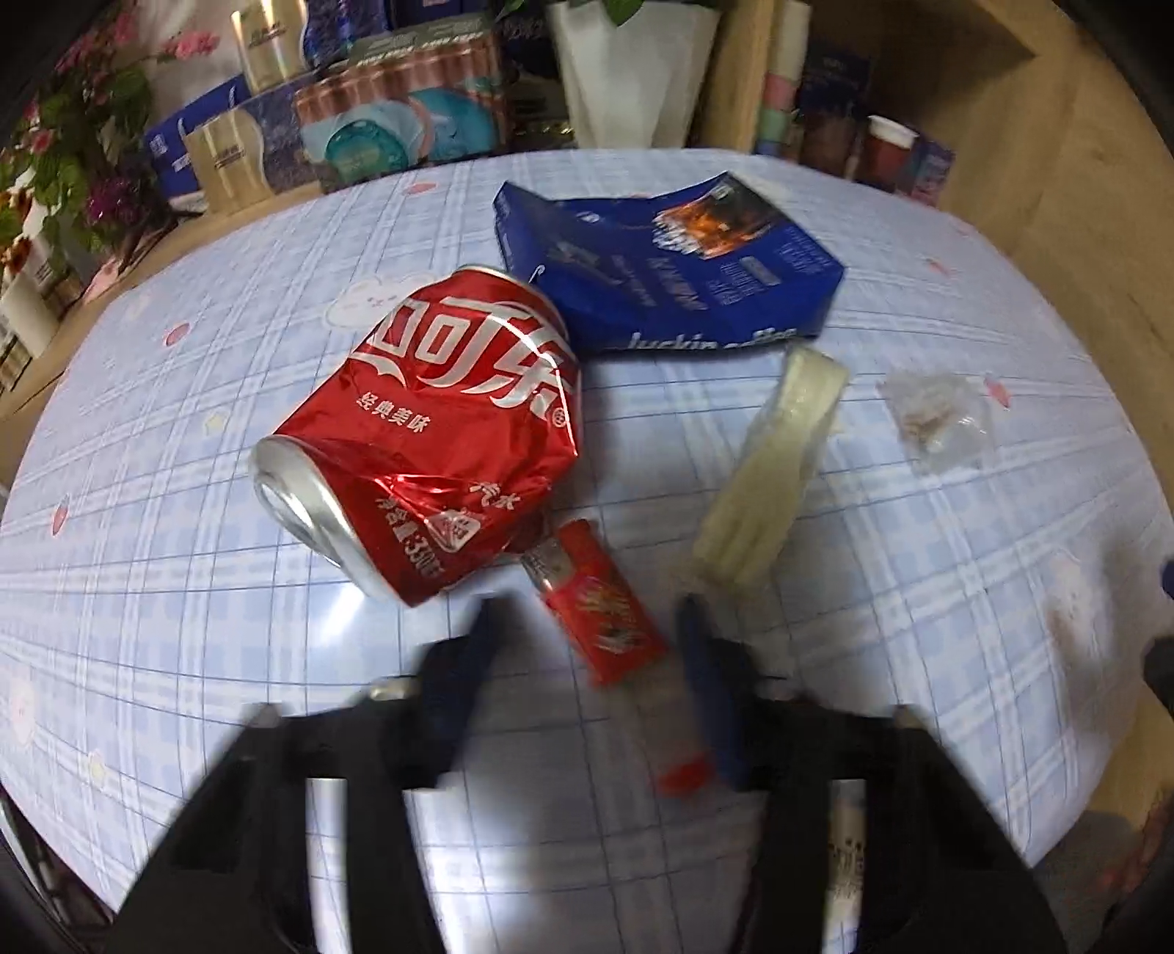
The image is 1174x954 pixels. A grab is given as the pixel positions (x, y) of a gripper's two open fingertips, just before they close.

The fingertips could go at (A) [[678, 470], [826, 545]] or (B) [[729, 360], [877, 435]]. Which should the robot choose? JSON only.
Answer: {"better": "A", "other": "blocked"}

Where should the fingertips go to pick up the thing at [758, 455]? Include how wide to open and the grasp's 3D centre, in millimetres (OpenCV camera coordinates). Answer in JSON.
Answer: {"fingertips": [[708, 440], [828, 514]], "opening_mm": 51, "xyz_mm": [65, -4, 150]}

